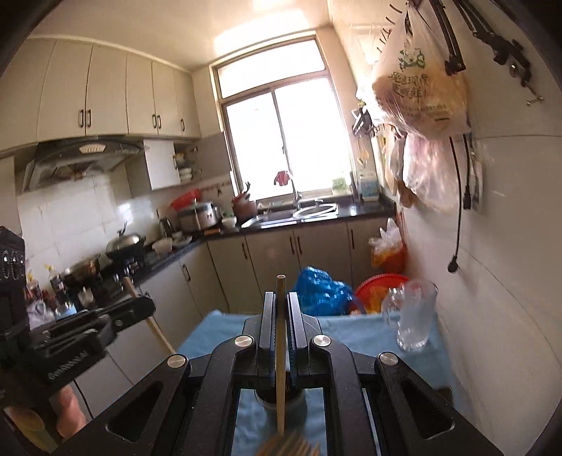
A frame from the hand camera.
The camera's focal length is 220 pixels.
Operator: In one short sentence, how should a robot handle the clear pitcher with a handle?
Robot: Grip it gently by its handle and keep it upright, as it may be breakable.
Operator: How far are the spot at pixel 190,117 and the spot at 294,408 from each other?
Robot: ~2.31 m
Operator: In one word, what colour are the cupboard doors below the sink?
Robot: Beige
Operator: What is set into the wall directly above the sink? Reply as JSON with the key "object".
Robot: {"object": "window"}
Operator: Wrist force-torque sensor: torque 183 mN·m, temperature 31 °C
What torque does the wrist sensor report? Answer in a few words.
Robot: 183 mN·m
